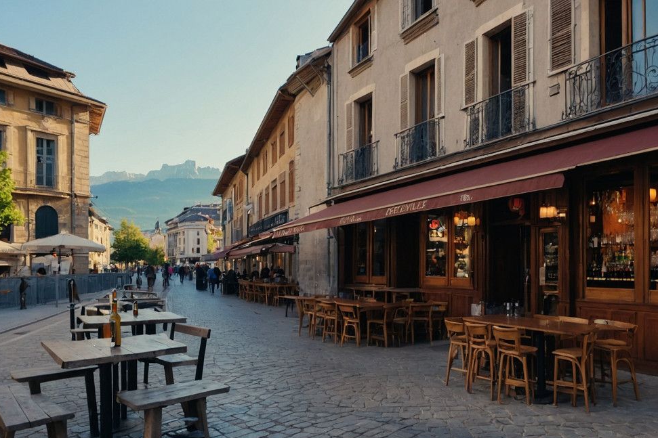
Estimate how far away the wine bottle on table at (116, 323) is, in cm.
405.1
